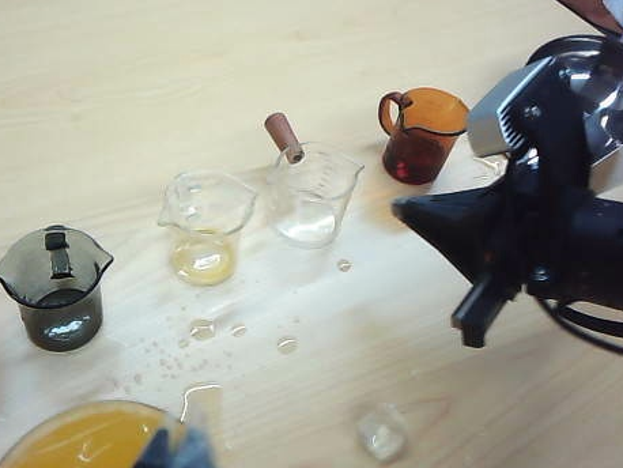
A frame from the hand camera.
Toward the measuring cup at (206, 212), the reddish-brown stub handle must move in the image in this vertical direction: down.
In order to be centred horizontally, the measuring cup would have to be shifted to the right.
